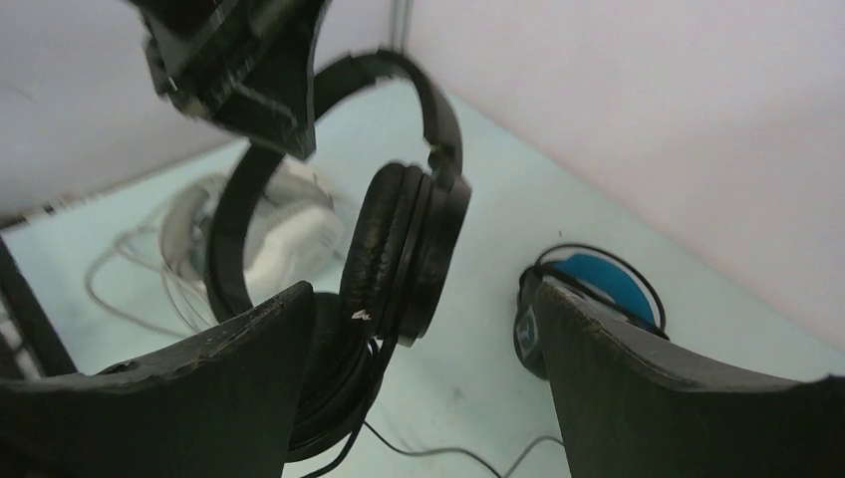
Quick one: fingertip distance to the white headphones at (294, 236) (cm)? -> 33.1
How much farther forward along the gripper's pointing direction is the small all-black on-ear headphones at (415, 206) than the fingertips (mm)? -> 21
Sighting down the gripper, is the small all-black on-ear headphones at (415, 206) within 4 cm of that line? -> yep
